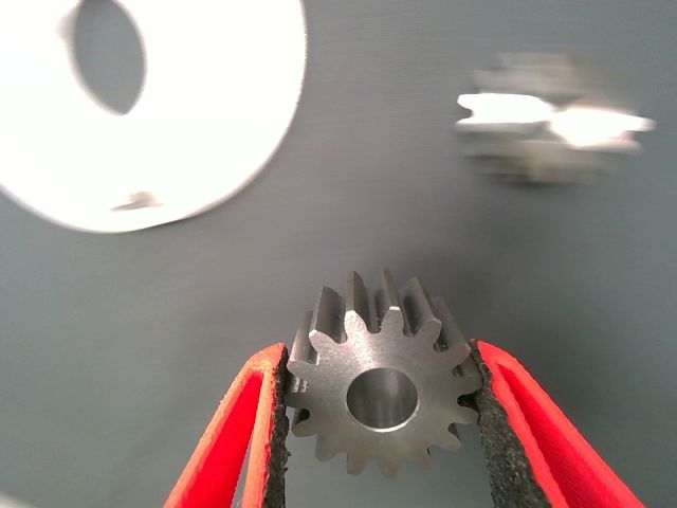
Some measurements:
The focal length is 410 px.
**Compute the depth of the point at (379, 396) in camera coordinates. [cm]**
approximately 9.1 cm

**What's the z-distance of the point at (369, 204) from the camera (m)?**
approximately 0.164 m

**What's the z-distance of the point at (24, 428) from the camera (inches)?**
approximately 8.3 in

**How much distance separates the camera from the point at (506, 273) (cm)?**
approximately 16.3 cm

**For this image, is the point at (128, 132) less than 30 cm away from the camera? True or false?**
true

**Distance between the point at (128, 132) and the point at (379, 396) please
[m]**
approximately 0.147 m

